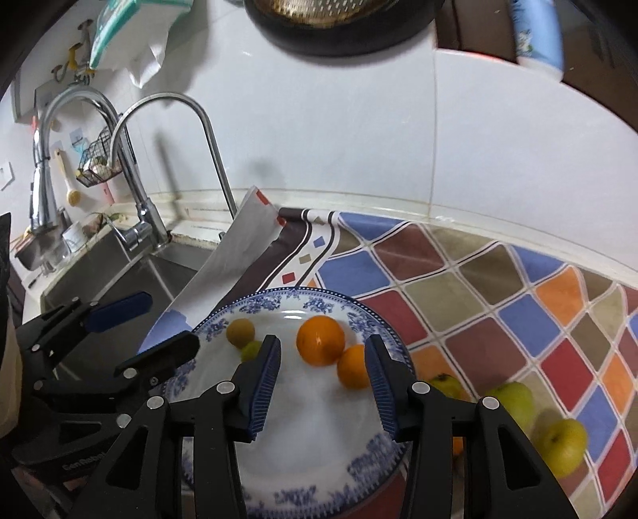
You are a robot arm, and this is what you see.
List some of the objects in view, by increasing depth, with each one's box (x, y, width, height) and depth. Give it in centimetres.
1. blue and white plate: [165, 287, 249, 232], 14.4 cm
2. small green fruit: [426, 374, 37, 26], 14.9 cm
3. orange fruit: [337, 344, 33, 45], 16.8 cm
4. orange fruit: [296, 315, 49, 51], 18.2 cm
5. small green fruit: [241, 340, 21, 22], 18.8 cm

